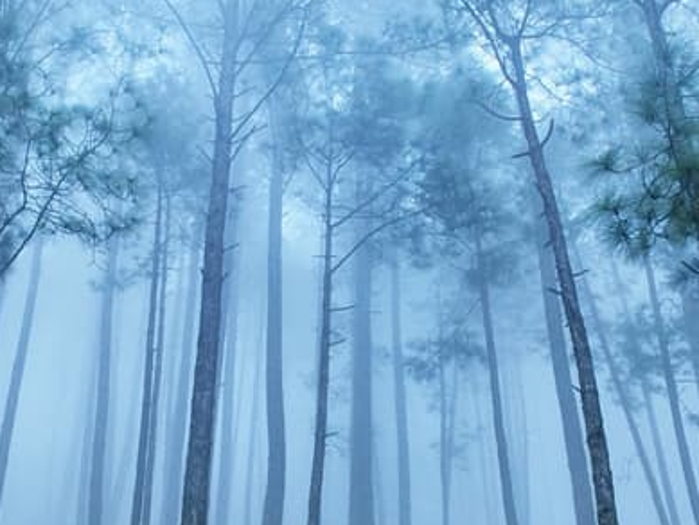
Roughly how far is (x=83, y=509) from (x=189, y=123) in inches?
779

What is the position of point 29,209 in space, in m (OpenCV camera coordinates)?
(-4.77, -0.80, 10.12)

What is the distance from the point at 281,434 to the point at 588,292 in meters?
12.2

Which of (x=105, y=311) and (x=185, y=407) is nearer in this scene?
(x=105, y=311)

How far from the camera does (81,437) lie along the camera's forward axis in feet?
140

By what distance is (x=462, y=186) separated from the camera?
63.1 ft

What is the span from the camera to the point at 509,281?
77.2ft

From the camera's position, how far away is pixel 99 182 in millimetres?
10876

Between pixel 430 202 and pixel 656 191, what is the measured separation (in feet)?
31.1

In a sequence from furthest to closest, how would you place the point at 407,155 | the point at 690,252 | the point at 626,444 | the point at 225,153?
1. the point at 626,444
2. the point at 690,252
3. the point at 407,155
4. the point at 225,153

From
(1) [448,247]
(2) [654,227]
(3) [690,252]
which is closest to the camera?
(2) [654,227]

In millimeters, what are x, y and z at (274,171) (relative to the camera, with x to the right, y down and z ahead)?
(-2688, -3011, 24527)

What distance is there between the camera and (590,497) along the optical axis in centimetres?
2009

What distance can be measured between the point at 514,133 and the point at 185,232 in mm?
10472

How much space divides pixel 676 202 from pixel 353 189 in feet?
50.9

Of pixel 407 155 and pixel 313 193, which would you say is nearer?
pixel 407 155

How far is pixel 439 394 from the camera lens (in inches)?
1182

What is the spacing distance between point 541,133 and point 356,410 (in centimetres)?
1018

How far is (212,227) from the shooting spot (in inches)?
466

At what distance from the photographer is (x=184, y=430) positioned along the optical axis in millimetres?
29119

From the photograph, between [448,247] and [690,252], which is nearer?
[448,247]

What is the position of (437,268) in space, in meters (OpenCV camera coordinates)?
(3.26, 0.35, 30.10)
